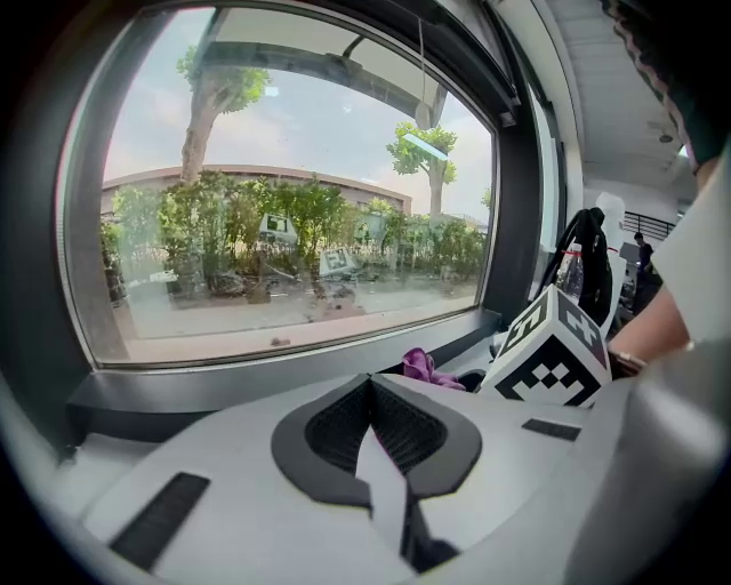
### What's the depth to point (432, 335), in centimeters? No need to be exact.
30 centimeters

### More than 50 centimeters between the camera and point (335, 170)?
No

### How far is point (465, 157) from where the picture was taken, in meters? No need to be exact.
0.32 meters

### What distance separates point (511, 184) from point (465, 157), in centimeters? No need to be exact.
17 centimeters

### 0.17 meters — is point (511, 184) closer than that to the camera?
No

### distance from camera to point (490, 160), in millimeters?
375 millimeters

